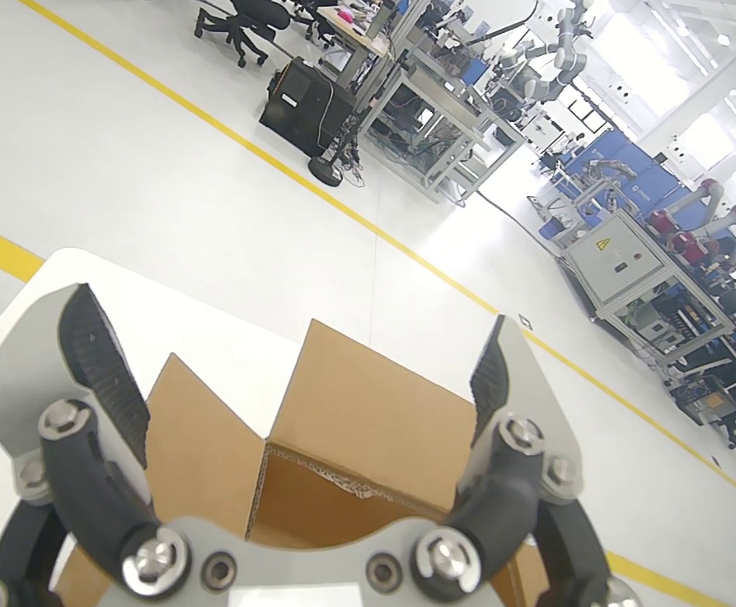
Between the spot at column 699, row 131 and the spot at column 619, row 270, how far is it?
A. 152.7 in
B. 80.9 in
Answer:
A
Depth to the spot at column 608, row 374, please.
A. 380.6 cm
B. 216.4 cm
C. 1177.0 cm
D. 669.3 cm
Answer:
A
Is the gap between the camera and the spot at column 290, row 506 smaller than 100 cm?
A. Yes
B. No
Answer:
A
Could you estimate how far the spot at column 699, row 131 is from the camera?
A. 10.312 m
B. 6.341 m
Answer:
B
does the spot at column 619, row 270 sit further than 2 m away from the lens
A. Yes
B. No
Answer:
A
